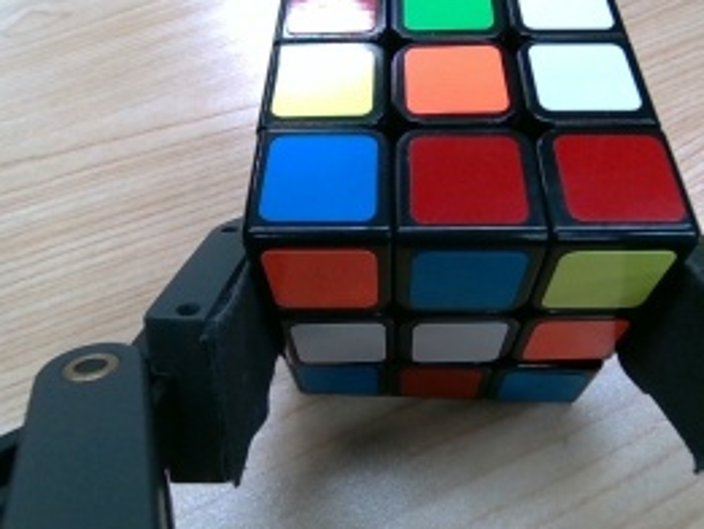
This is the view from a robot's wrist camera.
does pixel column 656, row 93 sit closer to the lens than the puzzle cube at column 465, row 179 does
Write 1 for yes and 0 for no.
0
